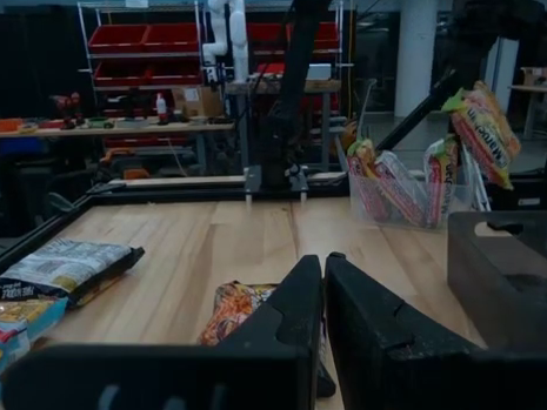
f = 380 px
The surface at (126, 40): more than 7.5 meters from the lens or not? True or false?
false

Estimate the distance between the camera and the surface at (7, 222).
about 2.81 meters

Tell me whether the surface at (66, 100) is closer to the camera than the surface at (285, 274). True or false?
false

